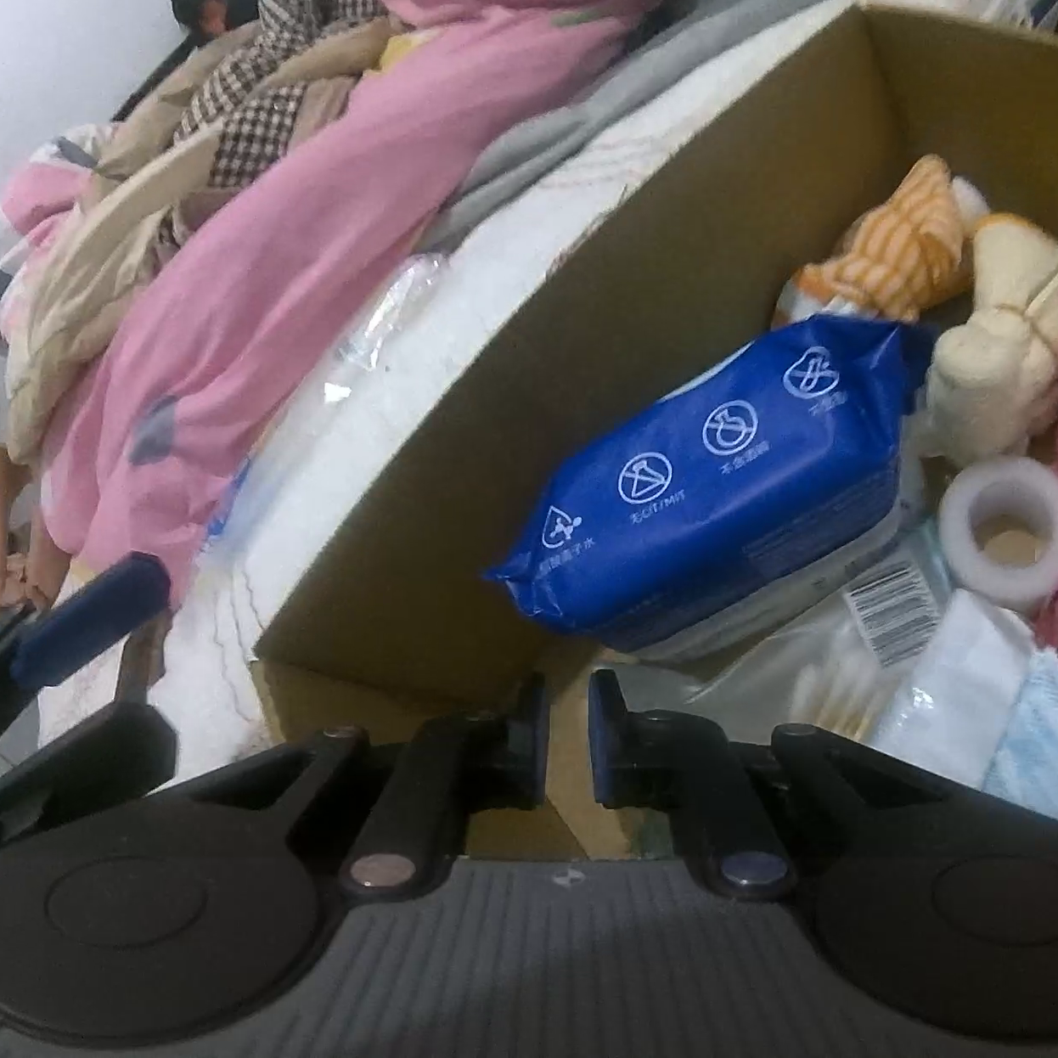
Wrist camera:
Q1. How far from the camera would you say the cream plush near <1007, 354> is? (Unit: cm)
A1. 14.0 centimetres

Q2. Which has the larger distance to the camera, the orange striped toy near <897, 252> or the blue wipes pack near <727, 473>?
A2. the orange striped toy

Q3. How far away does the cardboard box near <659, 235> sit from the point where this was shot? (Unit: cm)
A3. 16.8 centimetres

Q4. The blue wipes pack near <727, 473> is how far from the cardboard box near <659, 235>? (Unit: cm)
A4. 7.6 centimetres

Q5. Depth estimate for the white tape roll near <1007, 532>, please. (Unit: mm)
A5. 157 millimetres

